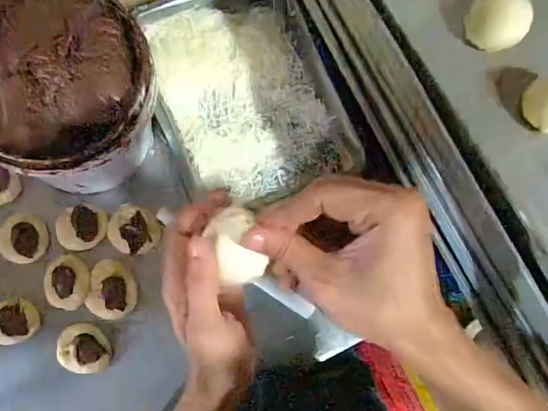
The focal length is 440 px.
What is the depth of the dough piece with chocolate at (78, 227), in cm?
61.9
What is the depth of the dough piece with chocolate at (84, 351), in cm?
59.9
